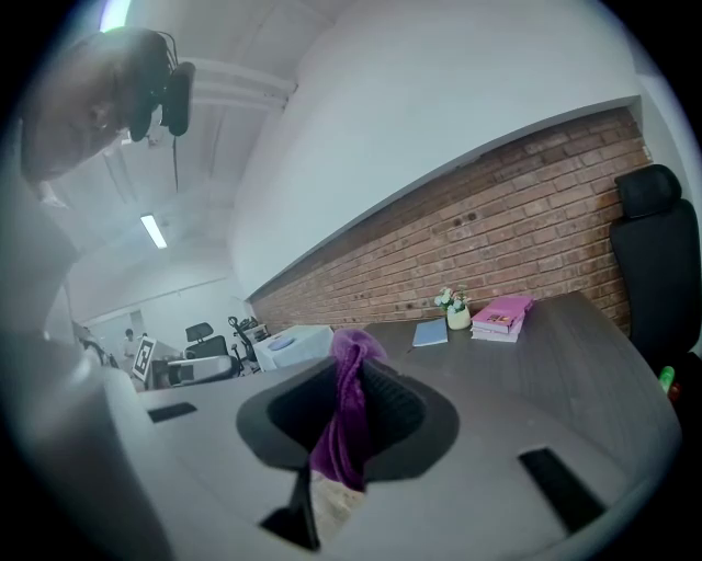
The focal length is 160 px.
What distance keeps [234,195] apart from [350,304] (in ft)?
9.119

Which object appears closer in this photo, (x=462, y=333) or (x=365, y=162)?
(x=462, y=333)

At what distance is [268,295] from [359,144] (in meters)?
2.532

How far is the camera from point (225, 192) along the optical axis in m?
2.185

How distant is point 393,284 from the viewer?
98.9 centimetres

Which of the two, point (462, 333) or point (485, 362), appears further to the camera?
point (462, 333)

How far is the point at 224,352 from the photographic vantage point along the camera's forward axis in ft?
5.520

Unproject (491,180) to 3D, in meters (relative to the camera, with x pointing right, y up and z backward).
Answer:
(0.611, 0.415, -0.514)

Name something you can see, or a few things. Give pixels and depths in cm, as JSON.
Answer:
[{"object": "cloth", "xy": [344, 422], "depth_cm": 9.0}]

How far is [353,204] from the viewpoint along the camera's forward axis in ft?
2.851

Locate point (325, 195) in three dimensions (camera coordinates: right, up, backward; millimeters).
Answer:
(-151, 525, -993)

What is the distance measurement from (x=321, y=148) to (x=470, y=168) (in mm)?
867

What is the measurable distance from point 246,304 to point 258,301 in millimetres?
843

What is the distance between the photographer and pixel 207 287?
3203 mm

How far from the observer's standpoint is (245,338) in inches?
94.60

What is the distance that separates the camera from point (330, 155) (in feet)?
2.881

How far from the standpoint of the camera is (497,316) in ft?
1.544

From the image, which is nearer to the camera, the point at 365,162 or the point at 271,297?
the point at 365,162
